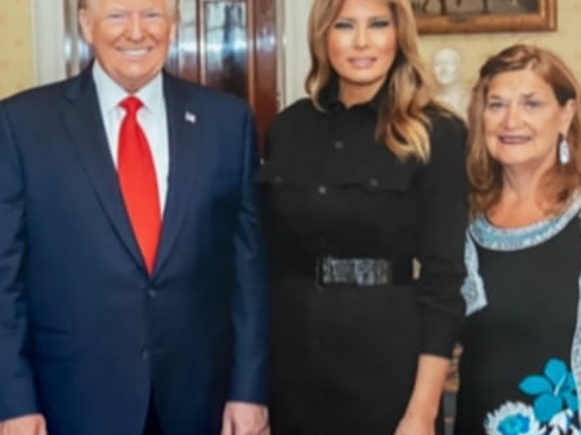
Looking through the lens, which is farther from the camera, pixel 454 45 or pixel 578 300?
pixel 454 45

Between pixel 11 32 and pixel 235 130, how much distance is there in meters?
5.85

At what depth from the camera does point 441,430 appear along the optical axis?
8.63 ft

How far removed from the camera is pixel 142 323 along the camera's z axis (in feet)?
8.50

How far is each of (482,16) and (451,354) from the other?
5900mm

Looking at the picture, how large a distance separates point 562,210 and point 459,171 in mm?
243

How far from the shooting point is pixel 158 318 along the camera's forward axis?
2.60 meters

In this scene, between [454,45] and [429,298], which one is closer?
[429,298]

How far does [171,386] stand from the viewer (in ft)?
8.65

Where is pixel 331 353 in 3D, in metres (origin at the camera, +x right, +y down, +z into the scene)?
(0.09, 0.29, 2.57)

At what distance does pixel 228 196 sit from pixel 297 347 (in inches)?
14.7

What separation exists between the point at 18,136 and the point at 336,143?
0.68 metres

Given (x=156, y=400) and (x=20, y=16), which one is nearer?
(x=156, y=400)

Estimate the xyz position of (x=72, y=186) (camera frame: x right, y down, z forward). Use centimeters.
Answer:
(-47, -7, 258)

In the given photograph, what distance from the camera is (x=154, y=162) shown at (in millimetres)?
2667

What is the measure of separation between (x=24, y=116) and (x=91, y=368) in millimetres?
566

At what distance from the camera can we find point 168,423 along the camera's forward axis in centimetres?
264

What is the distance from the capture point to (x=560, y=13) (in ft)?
26.7

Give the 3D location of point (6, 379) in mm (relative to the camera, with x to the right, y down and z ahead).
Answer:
(-591, 338, 2487)

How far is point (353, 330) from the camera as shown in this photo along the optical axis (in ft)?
8.38

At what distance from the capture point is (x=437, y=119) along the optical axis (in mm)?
2566
